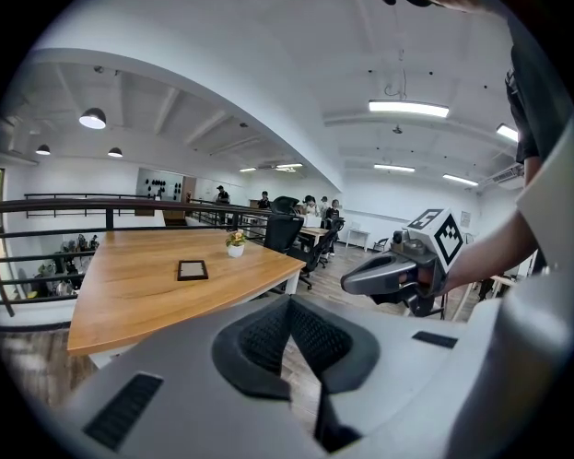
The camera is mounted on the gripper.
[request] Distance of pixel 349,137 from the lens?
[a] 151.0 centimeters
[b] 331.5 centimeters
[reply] b
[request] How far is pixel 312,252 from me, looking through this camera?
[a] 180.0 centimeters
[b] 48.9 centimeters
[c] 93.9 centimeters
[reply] a
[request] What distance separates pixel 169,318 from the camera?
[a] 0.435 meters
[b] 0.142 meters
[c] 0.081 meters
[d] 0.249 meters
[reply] d
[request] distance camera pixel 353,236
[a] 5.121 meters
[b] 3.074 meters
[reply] a
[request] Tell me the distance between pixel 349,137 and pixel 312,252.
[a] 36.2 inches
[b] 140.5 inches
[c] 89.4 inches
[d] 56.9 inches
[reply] b
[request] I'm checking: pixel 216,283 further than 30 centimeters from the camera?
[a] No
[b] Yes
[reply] b
